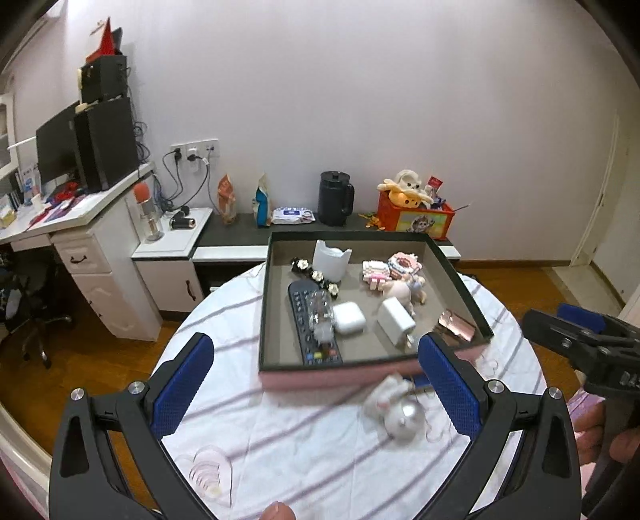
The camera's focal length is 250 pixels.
farther from camera: the low cabinet @ (236, 231) than the white charger @ (393, 320)?
Yep.
What is the distance between the camera and the black remote @ (311, 325)? Answer in a sentence.
The black remote @ (311, 325) sits 28.0 centimetres from the camera.
how far past the shiny pink case @ (457, 326) is the white cup @ (329, 260), depth-wise
Answer in a sentence.
In this image, the white cup @ (329, 260) is behind the shiny pink case @ (457, 326) by roughly 9.0 centimetres.
What's the camera's distance to the round table @ (279, 448)? Answer in a sentence.
The distance from the camera to the round table @ (279, 448) is 19.4 centimetres.
Which lies at a shorter distance from the camera: the surface at (293, 367) or the doll @ (401, 293)? Answer in a sentence.
Between the doll @ (401, 293) and the surface at (293, 367), the nearer to the camera turns out to be the surface at (293, 367).
depth of the white earbud case @ (349, 317)
Answer in a sentence.
The camera's distance to the white earbud case @ (349, 317) comes out to 30.6 centimetres.
How far is the white earbud case @ (349, 317) located from the black kettle @ (336, 198)? Answer in a sentence.
Measured in 3D, the distance from the white earbud case @ (349, 317) to the black kettle @ (336, 198) is 80.5 centimetres.
Tell me how far into the scene the shallow box @ (320, 376) sits, measured from the camera. Answer in a sentence.
Along the camera's viewing axis, the shallow box @ (320, 376) is 22.8 centimetres out.
